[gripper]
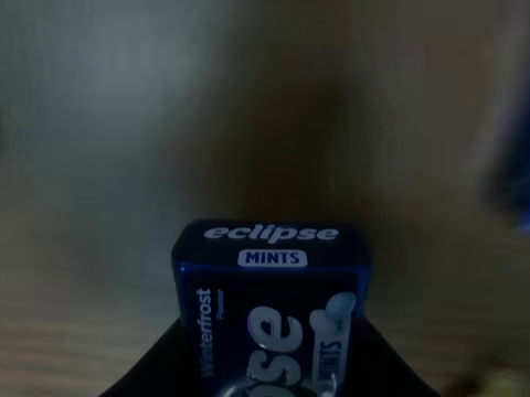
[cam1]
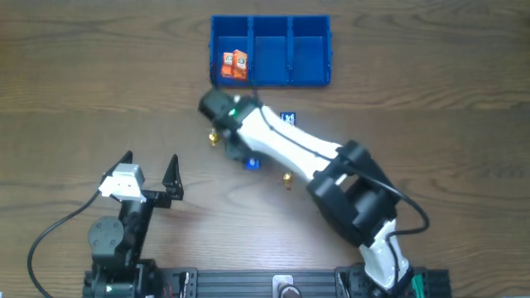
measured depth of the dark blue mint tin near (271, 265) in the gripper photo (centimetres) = 6.0
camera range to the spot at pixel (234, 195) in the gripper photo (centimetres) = 11.5
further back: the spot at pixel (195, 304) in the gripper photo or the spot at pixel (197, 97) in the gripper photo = spot at pixel (197, 97) in the gripper photo
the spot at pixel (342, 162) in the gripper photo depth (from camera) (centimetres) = 11.2
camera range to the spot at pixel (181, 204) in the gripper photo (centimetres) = 11.6
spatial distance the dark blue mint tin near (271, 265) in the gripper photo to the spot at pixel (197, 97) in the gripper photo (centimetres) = 6.4
